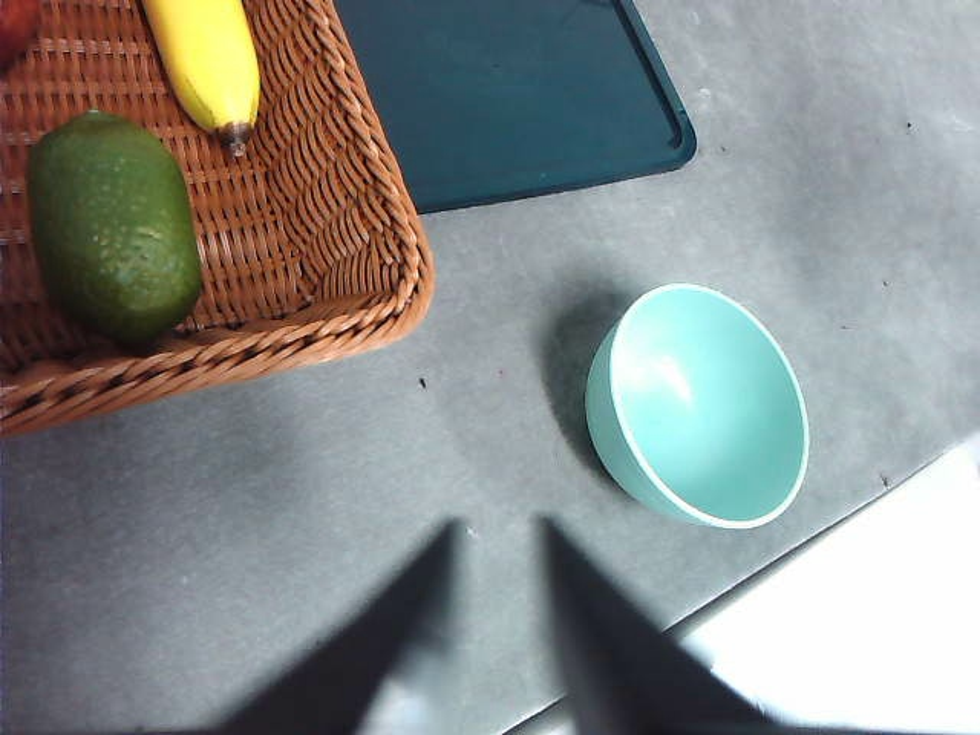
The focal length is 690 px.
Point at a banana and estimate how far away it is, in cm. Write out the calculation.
Location: (202, 37)
Edge pixels: (171, 85), (254, 57)
Apparent span = √((254 − 171)² + (85 − 57)²) = 88 px
Actual span ≈ 3.5 cm
Distance from the camera = focal length × actual span / apparent span = 690 × 3.5 / 88 = 27.4 cm
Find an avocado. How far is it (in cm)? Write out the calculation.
Location: (107, 192)
Edge pixels: (93, 110), (132, 346)
Apparent span = √((132 − 93)² + (346 − 110)²) = 239 px
Actual span ≈ 8.3 cm
Distance from the camera = focal length × actual span / apparent span = 690 × 8.3 / 239 = 24.0 cm
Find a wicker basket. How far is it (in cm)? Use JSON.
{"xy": [311, 238], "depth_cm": 30.3}
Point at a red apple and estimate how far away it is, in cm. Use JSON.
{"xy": [22, 34], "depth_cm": 25.4}
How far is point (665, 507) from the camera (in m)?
0.33
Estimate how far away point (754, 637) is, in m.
0.37
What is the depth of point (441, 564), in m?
0.10
